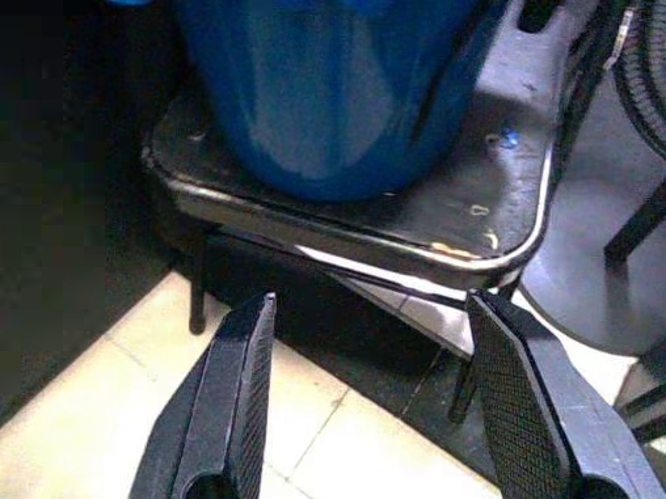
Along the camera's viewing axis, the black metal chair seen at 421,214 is 0.46 metres out.
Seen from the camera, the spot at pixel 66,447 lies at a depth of 0.71 metres.
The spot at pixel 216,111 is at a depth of 0.45 metres.
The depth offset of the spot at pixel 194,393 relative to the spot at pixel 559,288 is -0.70 metres.
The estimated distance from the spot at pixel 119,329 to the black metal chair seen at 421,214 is 0.54 metres.
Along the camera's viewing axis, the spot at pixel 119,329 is 0.80 metres out.
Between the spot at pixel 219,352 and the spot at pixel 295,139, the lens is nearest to the spot at pixel 219,352.
